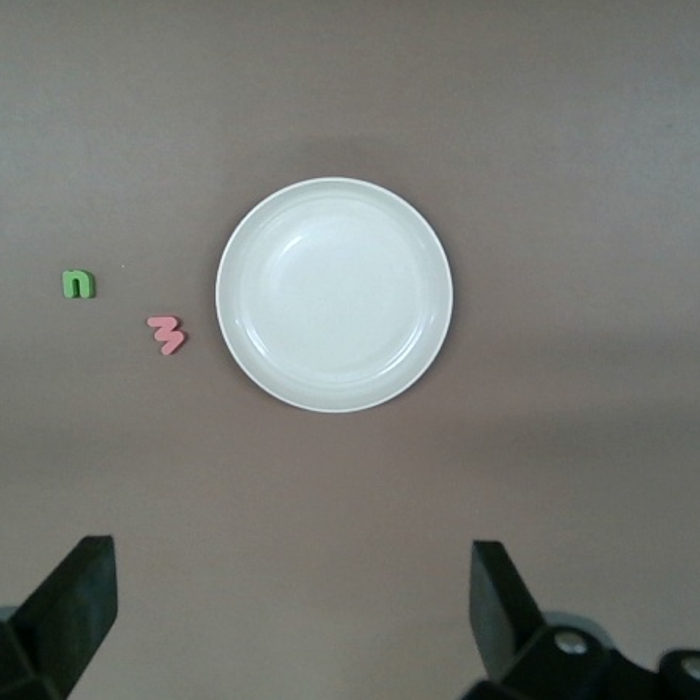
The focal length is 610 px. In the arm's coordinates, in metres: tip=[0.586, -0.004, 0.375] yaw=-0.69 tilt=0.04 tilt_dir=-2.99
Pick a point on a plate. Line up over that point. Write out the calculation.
Plate: at (332, 277)
Spot straight below the gripper: (334, 338)
Error right in the image: about -0.001 m
Error up in the image: about 0.053 m
Image right, in the arm's axes = (cos(yaw), sin(yaw)) = (cos(-0.69), sin(-0.69)) = (0.771, -0.637)
Image up, in the arm's axes = (-sin(yaw), cos(yaw)) = (0.637, 0.771)
Move = error right * image right + error up * image up = -0.001 * (0.771, -0.637) + 0.053 * (0.637, 0.771) = (0.033, 0.041) m
Target = tip + move = (0.586, -0.004) + (0.033, 0.041) = (0.619, 0.037) m
Length of the move = sqrt(0.033^2 + 0.041^2) = 0.053 m
Lined up before the move (within 0.02 m)? 0.053 >= 0.02, so no
